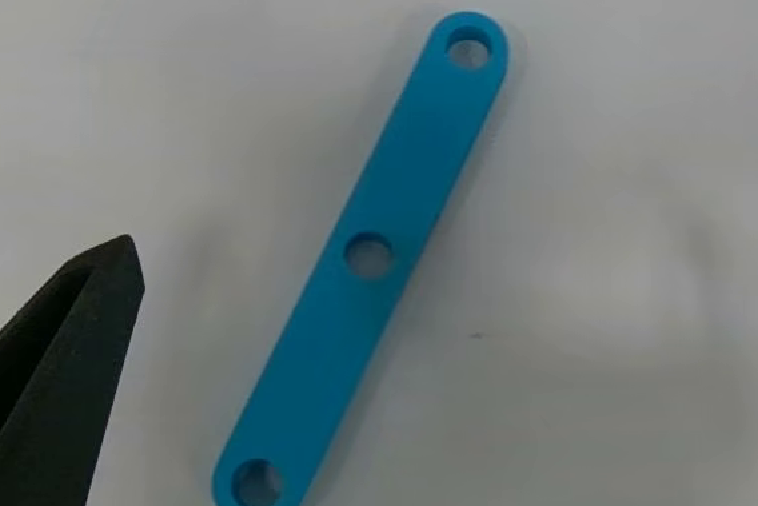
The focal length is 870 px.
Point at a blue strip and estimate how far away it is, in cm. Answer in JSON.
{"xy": [310, 381], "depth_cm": 17.1}
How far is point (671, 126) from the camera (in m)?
0.194
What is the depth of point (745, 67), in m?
0.198
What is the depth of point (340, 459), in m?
0.177
